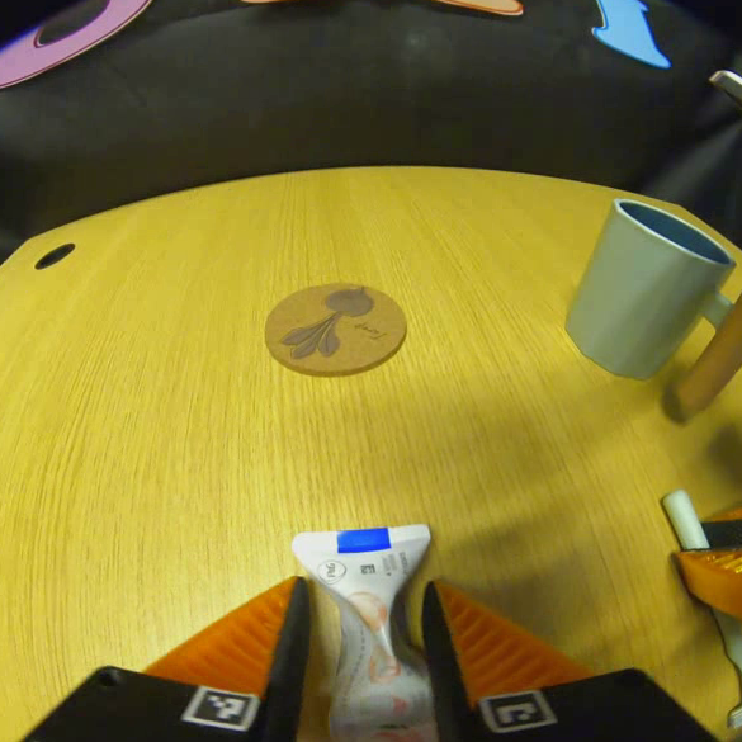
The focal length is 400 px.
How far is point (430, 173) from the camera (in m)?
0.44
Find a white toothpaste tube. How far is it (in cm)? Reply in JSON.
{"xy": [362, 563], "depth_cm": 14.4}
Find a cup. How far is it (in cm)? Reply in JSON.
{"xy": [660, 265], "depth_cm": 15.0}
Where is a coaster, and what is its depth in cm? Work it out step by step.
Location: (334, 331)
Opposite edges: (265, 329), (406, 329)
Size in the image = 406 - 265 = 141 px
Physical size ≈ 8.6 cm
Distance = focal length * physical size / size in the image = 400 * 8.6 / 141 = 24.4 cm
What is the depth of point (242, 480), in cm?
18.4
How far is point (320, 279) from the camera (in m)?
0.27
